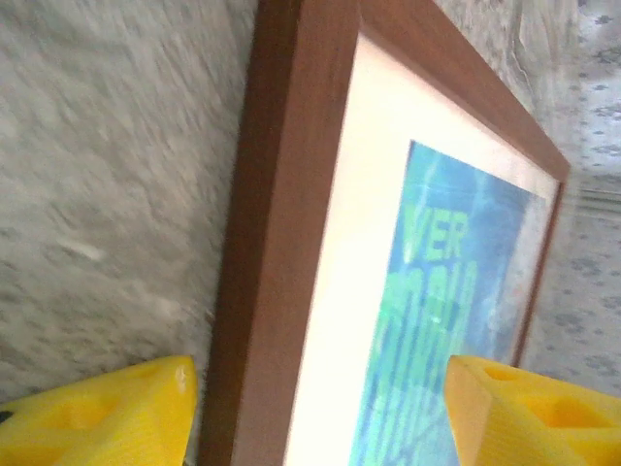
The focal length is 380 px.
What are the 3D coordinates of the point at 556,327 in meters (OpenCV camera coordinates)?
(0.473, 0.185, 0.740)

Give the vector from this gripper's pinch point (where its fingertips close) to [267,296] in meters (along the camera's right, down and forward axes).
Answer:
(-0.013, -0.020, -0.001)

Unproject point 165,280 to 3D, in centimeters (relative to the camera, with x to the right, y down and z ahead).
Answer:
(-3.5, 1.1, 8.8)

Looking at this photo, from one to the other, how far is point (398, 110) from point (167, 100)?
8.6cm

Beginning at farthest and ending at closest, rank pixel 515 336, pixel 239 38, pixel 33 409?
pixel 515 336, pixel 239 38, pixel 33 409

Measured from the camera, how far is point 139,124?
0.249 feet

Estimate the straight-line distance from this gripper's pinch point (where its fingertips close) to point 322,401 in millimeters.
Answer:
57

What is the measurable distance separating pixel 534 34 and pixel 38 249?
0.315 m

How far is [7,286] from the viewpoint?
0.214 ft

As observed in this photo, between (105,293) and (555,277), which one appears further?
(555,277)

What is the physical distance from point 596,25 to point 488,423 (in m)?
0.471

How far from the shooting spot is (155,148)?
0.261ft

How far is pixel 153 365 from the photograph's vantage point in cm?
8.3

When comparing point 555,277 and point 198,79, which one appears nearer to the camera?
point 198,79

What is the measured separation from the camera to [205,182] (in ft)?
0.297

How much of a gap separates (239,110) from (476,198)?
17.2 centimetres

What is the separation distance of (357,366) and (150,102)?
0.408ft

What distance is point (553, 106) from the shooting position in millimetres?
358

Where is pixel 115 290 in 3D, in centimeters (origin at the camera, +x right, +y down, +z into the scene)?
(-4.2, 1.2, 8.0)

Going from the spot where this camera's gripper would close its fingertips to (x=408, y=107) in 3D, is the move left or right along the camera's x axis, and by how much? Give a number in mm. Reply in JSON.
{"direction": "right", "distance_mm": 33}

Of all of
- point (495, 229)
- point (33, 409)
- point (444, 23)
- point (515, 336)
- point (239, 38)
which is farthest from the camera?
point (515, 336)

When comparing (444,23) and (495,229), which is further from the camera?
(495,229)

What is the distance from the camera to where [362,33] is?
112mm

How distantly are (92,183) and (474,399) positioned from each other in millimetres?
87

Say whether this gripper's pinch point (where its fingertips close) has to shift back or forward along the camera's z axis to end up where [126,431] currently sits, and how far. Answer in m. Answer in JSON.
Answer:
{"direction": "back", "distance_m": 0.031}

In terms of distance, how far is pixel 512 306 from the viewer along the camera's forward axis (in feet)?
1.191

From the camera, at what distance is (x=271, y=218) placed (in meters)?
0.087
